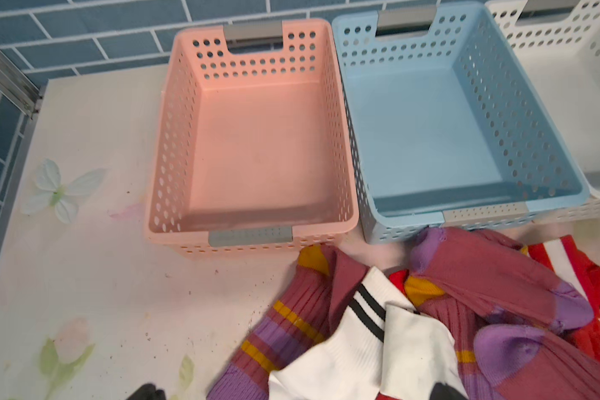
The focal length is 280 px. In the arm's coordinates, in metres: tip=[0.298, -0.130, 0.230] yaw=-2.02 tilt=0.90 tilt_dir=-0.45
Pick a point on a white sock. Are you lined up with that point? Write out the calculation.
White sock: pixel (327, 384)
Going straight down, the gripper lands at: (298, 372)
Error right in the image ≈ 0.028 m
Error up in the image ≈ -0.009 m
Image right, in the arm's axes = (cos(yaw), sin(yaw)) = (cos(-2.02), sin(-2.02)) = (-0.434, -0.901)
Image up, in the arm's axes = (-sin(yaw), cos(yaw)) = (0.901, -0.434)
Move = error right · image right + error up · image up = 0.028 · (-0.434, -0.901) + (-0.009) · (0.901, -0.434) = (-0.020, -0.021) m
New position = tip + move = (0.298, -0.130) + (-0.020, -0.021) = (0.278, -0.151) m
Length of the move = √((-0.020)² + (-0.021)²) = 0.029 m
Lined up (within 0.02 m)? 0.029 ≥ 0.02, so no
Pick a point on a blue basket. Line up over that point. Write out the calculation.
Blue basket: pixel (460, 154)
Going straight down, the gripper lands at: (298, 372)
Error right in the image ≈ 0.221 m
Error up in the image ≈ 0.248 m
Image right, in the arm's axes = (cos(yaw), sin(yaw)) = (cos(-2.02), sin(-2.02)) = (-0.434, -0.901)
Image up, in the arm's axes = (-sin(yaw), cos(yaw)) = (0.901, -0.434)
Move = error right · image right + error up · image up = 0.221 · (-0.434, -0.901) + 0.248 · (0.901, -0.434) = (0.128, -0.307) m
New position = tip + move = (0.298, -0.130) + (0.128, -0.307) = (0.426, -0.437) m
Length of the move = √(0.128² + (-0.307)²) = 0.333 m
Lined up before moving (within 0.02 m)? 0.333 ≥ 0.02, so no
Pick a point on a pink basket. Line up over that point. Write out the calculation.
Pink basket: pixel (254, 179)
Going straight down, the gripper lands at: (298, 372)
Error right in the image ≈ -0.059 m
Error up in the image ≈ 0.220 m
Image right, in the arm's axes = (cos(yaw), sin(yaw)) = (cos(-2.02), sin(-2.02)) = (-0.434, -0.901)
Image up, in the arm's axes = (-sin(yaw), cos(yaw)) = (0.901, -0.434)
Move = error right · image right + error up · image up = -0.059 · (-0.434, -0.901) + 0.220 · (0.901, -0.434) = (0.224, -0.042) m
New position = tip + move = (0.298, -0.130) + (0.224, -0.042) = (0.522, -0.172) m
Length of the move = √(0.224² + (-0.042)²) = 0.228 m
Lined up before moving (within 0.02 m)? 0.228 ≥ 0.02, so no
